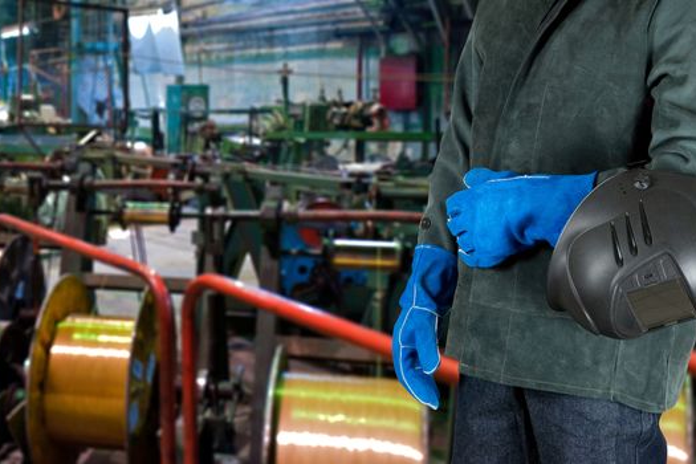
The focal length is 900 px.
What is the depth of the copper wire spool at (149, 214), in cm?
464.1
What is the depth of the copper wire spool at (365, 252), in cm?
418.0
